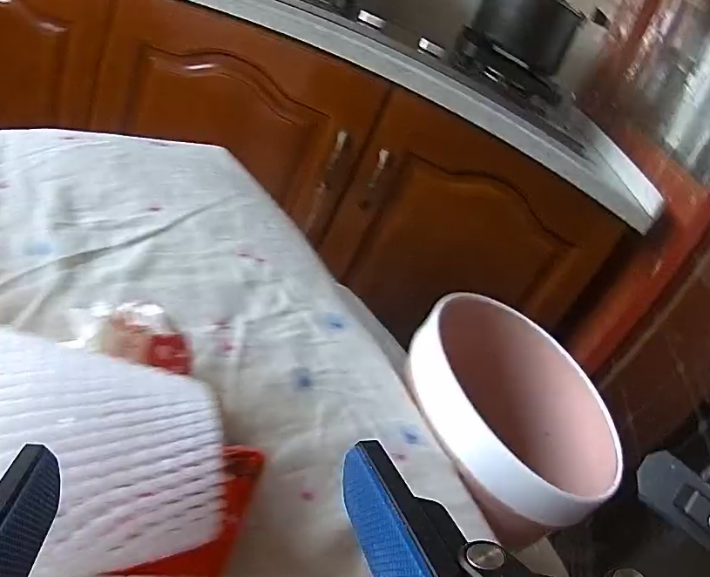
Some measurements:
**Question:** Report the depth value at the spot at pixel (348, 399). Give it in cm.
**Answer:** about 32.0 cm

**Question:** distance camera the spot at pixel (451, 384)
Give it in cm.
**Answer:** about 32.9 cm

**Question:** Camera distance of the spot at pixel (240, 478), in cm?
**Answer:** about 19.2 cm

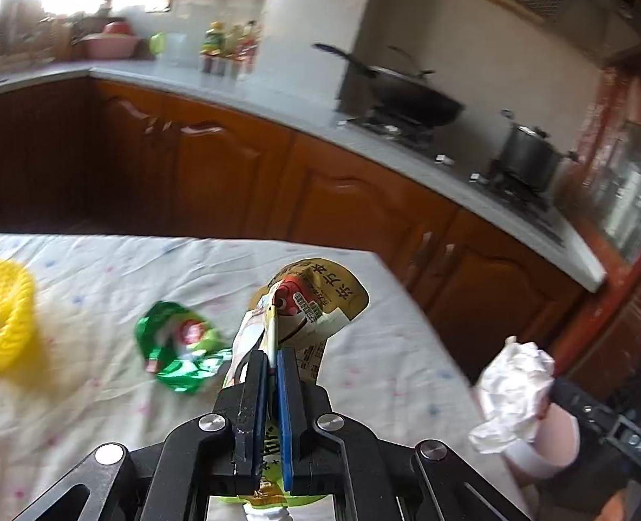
**Question:** Report the depth value at the spot at pixel (364, 55). Give it in cm.
**Answer:** about 100.1 cm

**Question:** distance camera the spot at pixel (357, 331)
Give it in cm.
**Answer:** about 38.9 cm

**Question:** Camera distance of the spot at pixel (178, 10), in cm?
**Answer:** about 120.7 cm

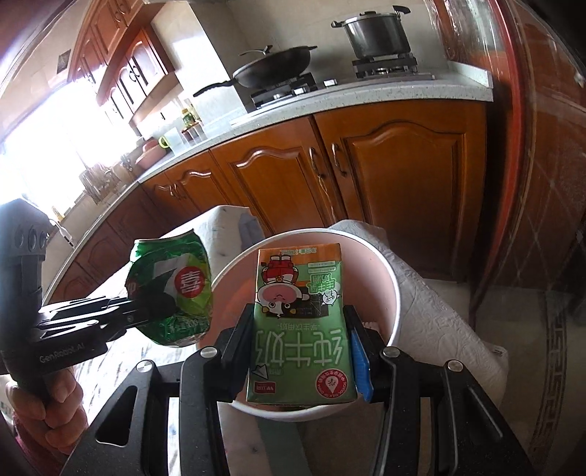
**Question:** Report the depth value at the spot at pixel (162, 202). Give it in cm.
**Answer:** about 126.0 cm

**Question:** distance camera the spot at pixel (155, 309)
Give it in cm.
**Answer:** about 13.1 cm

**Question:** Camera distance of the spot at pixel (215, 163), in cm?
**Answer:** about 80.9 cm

